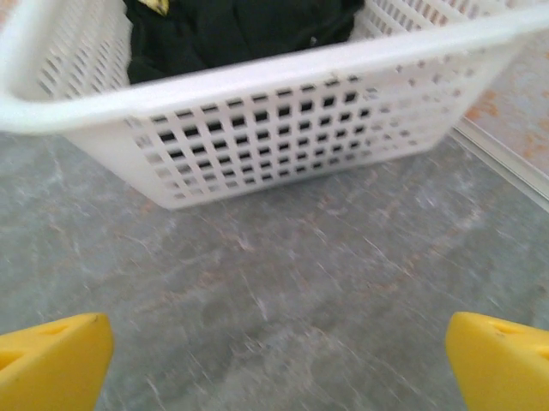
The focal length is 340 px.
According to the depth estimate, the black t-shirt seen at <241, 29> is 231 millimetres from the camera.
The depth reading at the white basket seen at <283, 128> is 164 millimetres.
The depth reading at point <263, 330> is 168 millimetres.
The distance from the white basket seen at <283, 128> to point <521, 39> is 104 millimetres.
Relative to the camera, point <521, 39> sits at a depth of 133 millimetres.
